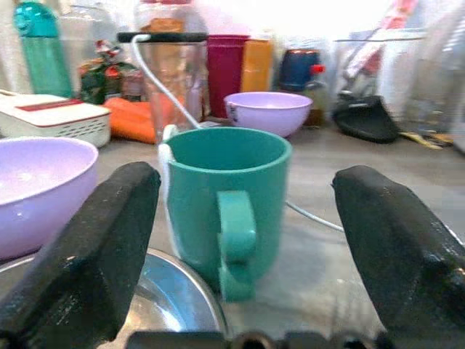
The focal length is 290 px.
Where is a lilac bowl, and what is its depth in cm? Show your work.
Location: (278, 113)
Edges: (226, 109), (307, 116)
Apparent span = sqrt((307 - 226)^2 + (116 - 109)^2) = 81 px
Actual span: about 12.8 cm
Depth = focal length * actual span / apparent span = 290 * 12.8 / 81 = 45.8 cm
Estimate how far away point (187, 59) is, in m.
0.35
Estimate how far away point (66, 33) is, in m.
0.60
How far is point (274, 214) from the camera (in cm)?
17.6
